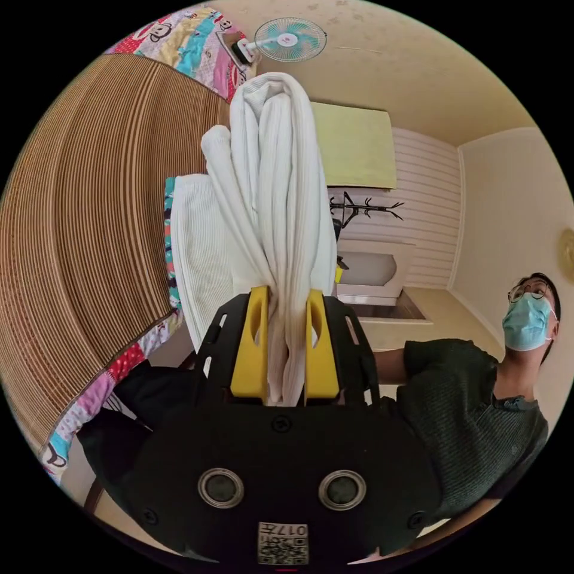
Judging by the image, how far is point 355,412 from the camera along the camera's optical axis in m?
0.05

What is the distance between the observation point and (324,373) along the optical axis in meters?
0.07

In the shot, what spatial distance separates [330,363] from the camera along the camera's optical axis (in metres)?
0.07

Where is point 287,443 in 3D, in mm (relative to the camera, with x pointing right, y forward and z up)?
(-1, 41, -47)

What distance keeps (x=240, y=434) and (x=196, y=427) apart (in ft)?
0.05

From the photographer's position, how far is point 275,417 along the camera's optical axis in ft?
0.16

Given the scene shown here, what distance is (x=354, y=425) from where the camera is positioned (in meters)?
0.04

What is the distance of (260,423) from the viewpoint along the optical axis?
4.6cm

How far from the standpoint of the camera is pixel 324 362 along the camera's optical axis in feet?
0.24

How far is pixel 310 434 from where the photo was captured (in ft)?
0.14

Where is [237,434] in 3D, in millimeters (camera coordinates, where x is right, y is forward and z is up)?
(-17, 42, -46)

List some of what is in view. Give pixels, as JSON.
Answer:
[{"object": "bunched white pants", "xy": [272, 197]}]
